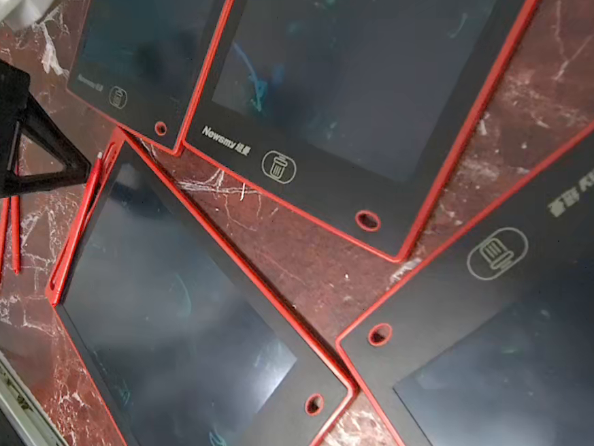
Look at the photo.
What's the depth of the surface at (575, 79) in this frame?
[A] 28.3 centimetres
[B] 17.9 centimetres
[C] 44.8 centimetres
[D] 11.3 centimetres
B
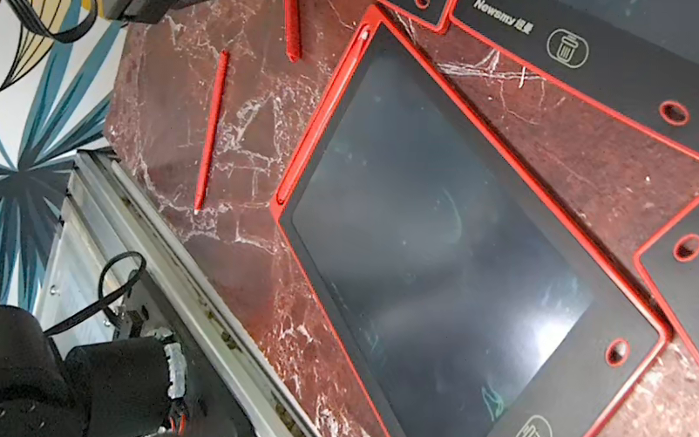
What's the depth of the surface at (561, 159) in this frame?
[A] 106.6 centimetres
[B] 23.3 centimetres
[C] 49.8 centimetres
B
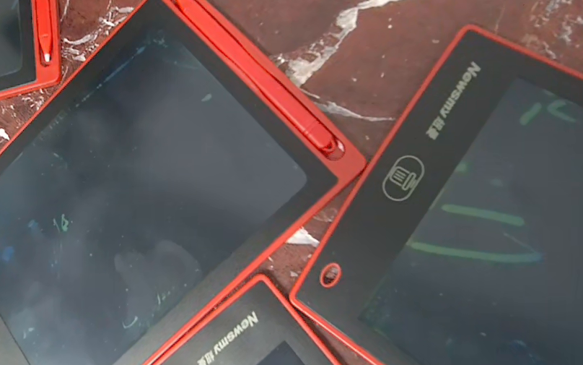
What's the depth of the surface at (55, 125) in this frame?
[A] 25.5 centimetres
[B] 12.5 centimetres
A
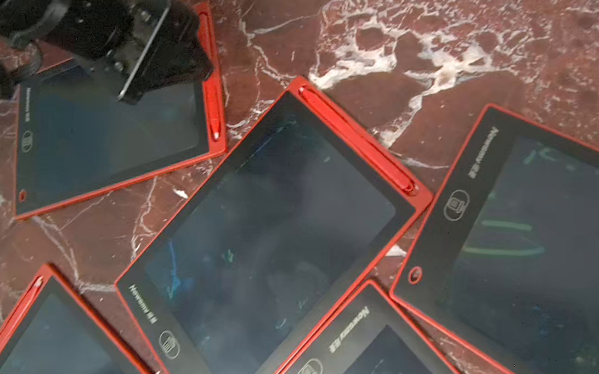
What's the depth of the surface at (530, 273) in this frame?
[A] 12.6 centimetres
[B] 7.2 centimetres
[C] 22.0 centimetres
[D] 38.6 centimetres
C
